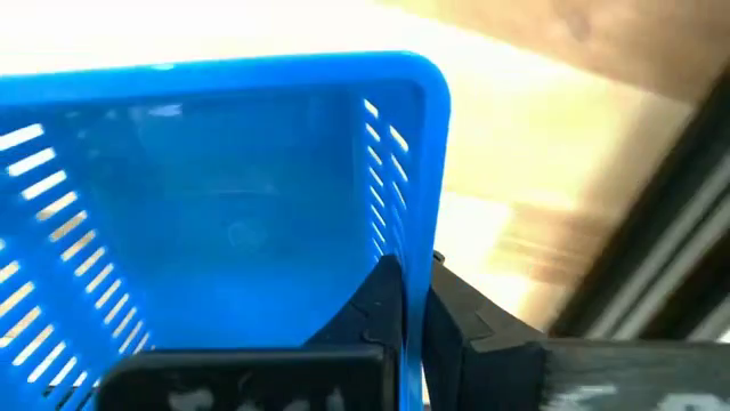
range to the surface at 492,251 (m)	0.17
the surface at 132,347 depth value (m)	0.16
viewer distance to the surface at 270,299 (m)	0.17
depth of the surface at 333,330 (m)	0.06
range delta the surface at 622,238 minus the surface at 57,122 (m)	0.05
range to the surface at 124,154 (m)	0.13
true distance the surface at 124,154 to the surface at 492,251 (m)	0.15
